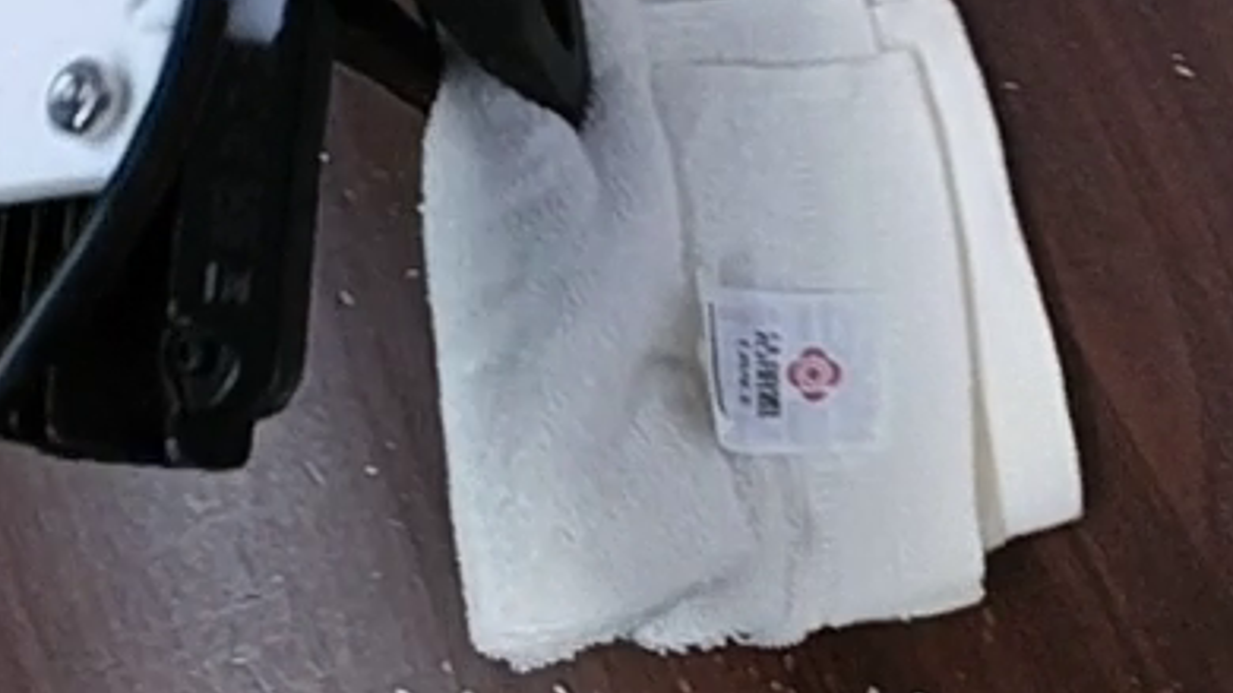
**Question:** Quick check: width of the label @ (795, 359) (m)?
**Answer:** It's about 0.032 metres across.

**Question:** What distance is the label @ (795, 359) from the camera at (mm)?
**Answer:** Roughly 195 millimetres.

